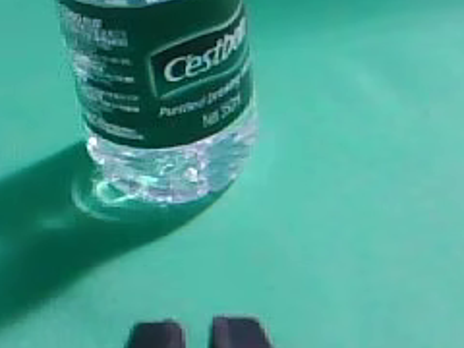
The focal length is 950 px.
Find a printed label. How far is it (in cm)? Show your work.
Position in the image: (163, 68)
Edge pixels: (75, 73), (247, 49)
Apparent span = √((247 − 75)² + (73 − 49)²) = 174 px
Actual span ≈ 5.4 cm
Distance = focal length × actual span / apparent span = 950 × 5.4 / 174 = 29.5 cm
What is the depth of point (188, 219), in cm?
31.8
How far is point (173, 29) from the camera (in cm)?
27.0
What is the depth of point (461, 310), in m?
0.274
